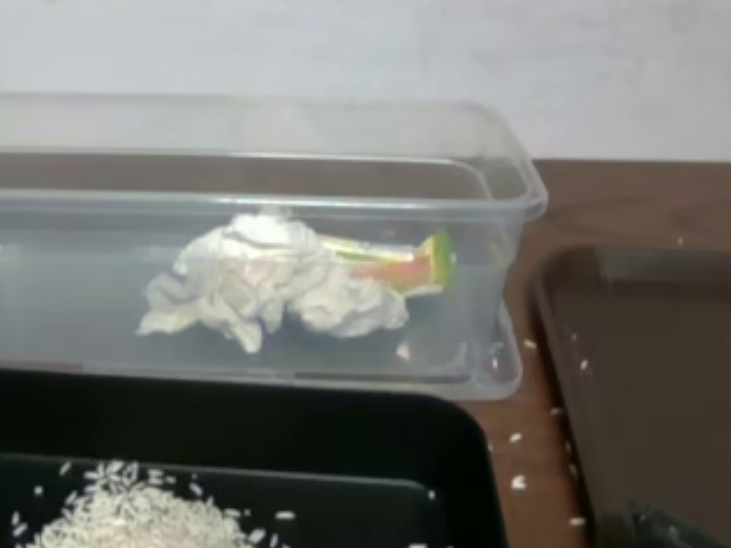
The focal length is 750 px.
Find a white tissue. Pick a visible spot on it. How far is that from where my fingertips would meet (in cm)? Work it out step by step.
Where the fingertips would meet: pixel (259, 544), depth ≈ 9.5 cm
White tissue: pixel (257, 274), depth ≈ 33.5 cm
Ahead = object depth - fingertip depth = 33.5 - 9.5 = 24.0 cm
Right of the fingertips ≈ -0.3 cm
Down from the fingertips ≈ -3.6 cm
Distance = √(ahead² + right² + down²) = √(24.0² + (-0.3)² + (-3.6)²) = 24.3 cm
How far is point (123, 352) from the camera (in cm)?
36.8
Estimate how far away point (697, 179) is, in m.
0.574
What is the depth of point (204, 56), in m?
0.574
